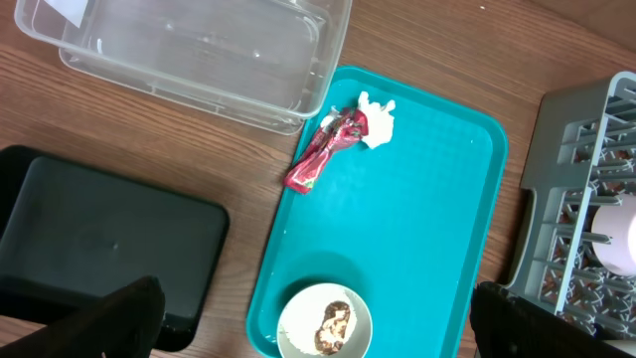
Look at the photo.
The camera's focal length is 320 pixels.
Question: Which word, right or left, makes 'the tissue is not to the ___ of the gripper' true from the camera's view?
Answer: Left.

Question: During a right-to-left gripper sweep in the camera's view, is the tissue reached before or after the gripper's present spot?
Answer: Before.

